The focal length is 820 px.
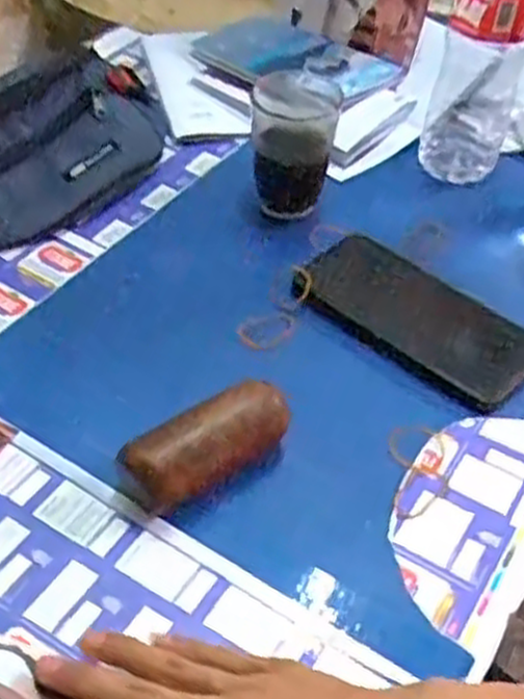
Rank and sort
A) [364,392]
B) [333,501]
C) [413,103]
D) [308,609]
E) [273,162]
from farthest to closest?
[413,103] > [273,162] > [364,392] > [333,501] > [308,609]

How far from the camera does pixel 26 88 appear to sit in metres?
0.64

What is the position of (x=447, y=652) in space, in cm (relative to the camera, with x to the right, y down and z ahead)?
(9.3, 15.1, 40.4)

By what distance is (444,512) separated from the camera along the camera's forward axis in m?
0.47

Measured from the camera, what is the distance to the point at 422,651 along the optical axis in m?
0.40

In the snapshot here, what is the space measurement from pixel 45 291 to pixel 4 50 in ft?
1.38

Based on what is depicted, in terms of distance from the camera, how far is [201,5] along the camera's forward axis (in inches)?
35.72

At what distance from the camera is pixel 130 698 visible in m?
0.35

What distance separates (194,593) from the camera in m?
0.42

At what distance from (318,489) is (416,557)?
6.7 centimetres

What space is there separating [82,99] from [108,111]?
0.02 m

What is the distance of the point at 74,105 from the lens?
66.0 centimetres

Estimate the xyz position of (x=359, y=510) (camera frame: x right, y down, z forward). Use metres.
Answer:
(0.056, 0.092, 0.468)

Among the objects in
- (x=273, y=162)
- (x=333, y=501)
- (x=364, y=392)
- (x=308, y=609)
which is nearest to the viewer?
(x=308, y=609)

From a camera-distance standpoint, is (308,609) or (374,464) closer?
(308,609)

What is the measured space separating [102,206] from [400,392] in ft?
0.93

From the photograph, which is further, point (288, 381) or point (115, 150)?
point (115, 150)

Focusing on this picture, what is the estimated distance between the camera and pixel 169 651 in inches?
14.86

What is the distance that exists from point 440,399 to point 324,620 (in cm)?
17.4

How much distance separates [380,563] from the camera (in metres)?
0.44

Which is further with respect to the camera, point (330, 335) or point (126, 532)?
point (330, 335)

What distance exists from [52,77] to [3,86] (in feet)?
0.13

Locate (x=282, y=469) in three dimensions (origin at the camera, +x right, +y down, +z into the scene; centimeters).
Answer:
(1.2, 7.1, 48.0)
